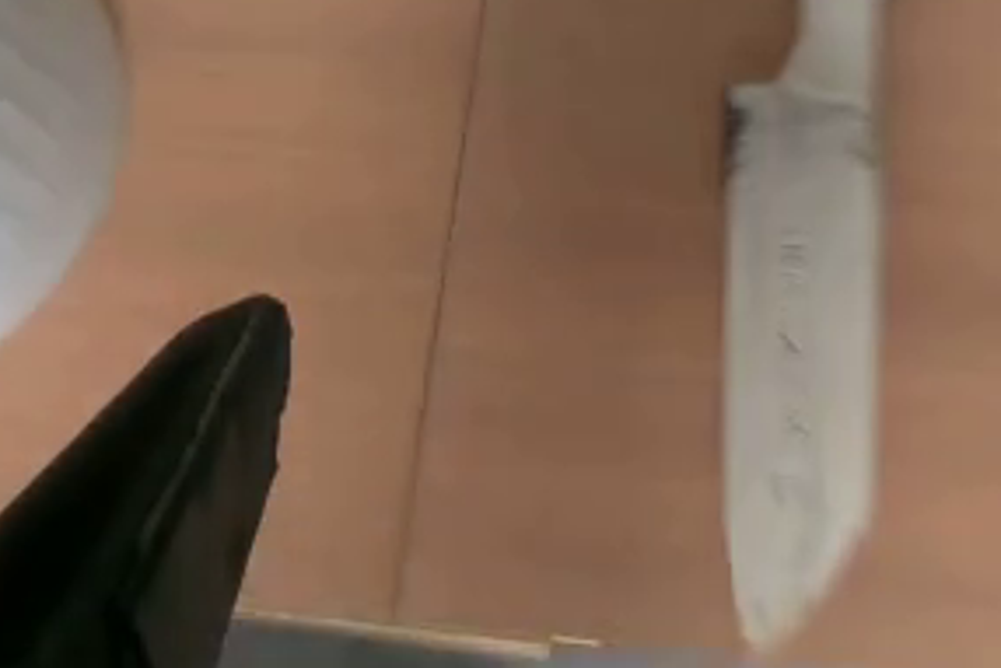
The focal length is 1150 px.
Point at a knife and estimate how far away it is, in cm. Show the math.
Location: (803, 407)
Edges: (725, 195), (879, 199)
Apparent size = √((879 − 725)² + (199 − 195)²) = 154 px
Real size ≈ 4.5 cm
Depth = focal length × real size ÷ apparent size = 1150 × 4.5 ÷ 154 = 33.6 cm
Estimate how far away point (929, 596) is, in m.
0.312
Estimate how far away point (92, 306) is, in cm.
34.5
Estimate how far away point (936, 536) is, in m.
0.315
